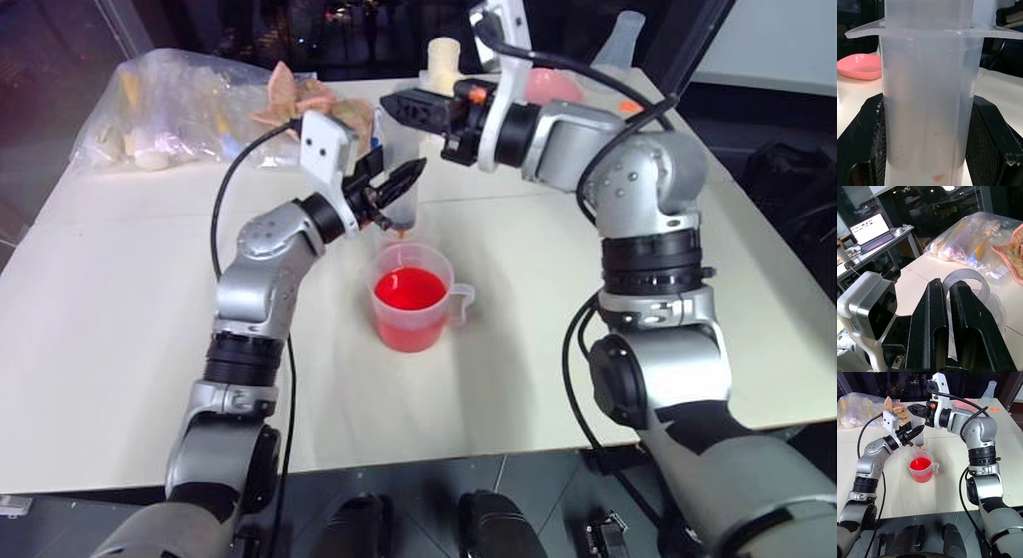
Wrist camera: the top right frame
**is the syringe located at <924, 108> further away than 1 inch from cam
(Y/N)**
Y

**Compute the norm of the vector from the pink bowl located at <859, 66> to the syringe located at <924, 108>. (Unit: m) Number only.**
0.591

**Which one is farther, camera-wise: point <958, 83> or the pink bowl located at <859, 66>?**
pink bowl located at <859, 66>

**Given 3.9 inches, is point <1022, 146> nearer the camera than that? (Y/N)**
Y

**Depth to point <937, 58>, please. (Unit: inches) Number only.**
2.7

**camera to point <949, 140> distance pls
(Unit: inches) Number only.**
3.1

